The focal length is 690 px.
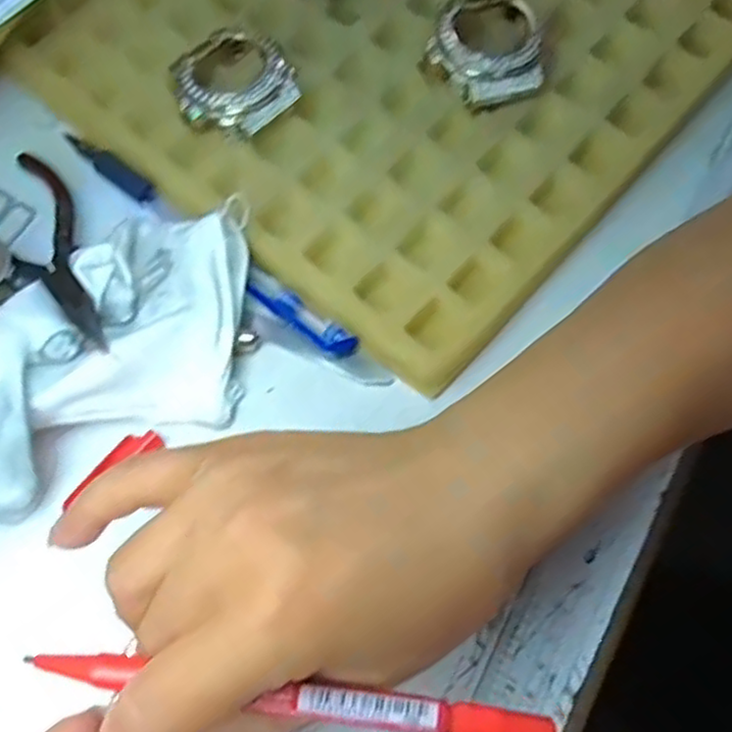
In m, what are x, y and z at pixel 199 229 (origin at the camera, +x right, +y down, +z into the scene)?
(-0.062, -0.049, 0.259)

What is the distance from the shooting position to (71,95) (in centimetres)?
30.6

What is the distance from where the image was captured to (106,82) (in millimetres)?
304

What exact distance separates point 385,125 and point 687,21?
0.133 m

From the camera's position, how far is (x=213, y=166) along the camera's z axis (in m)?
0.288

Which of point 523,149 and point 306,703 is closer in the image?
point 306,703

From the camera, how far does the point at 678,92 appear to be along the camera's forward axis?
309 mm

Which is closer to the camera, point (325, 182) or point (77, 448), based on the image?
point (77, 448)

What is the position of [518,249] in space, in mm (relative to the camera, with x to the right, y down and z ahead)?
(57, -43, 274)

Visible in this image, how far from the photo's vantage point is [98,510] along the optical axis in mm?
187

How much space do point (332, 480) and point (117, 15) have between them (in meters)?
0.254

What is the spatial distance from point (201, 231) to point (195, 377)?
53 millimetres

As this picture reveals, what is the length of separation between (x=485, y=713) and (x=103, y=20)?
317mm

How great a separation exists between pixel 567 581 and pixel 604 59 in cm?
21.6

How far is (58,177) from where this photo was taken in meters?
0.301

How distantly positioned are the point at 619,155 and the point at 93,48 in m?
0.226

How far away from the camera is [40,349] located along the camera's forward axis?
246 mm

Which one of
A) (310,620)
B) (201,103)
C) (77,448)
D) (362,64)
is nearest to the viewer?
(310,620)

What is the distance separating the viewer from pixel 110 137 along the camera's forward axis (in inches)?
11.81

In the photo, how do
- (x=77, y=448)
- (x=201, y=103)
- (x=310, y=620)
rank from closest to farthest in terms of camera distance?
(x=310, y=620) < (x=77, y=448) < (x=201, y=103)

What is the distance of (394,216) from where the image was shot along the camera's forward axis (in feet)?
0.917

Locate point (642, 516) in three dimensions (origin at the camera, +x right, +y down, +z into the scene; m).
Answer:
(0.096, 0.053, 0.244)

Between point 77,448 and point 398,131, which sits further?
point 398,131
